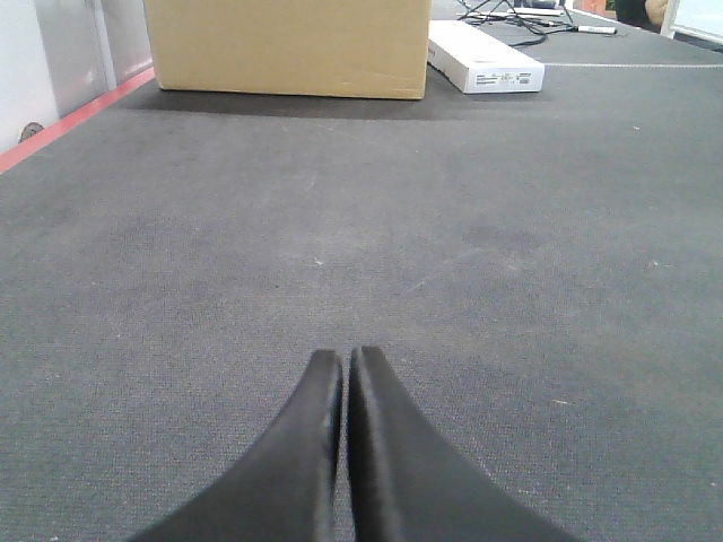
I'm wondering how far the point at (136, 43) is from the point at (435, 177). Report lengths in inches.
Roughly 35.2 inches.
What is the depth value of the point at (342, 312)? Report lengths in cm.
Roughly 40.5 centimetres.
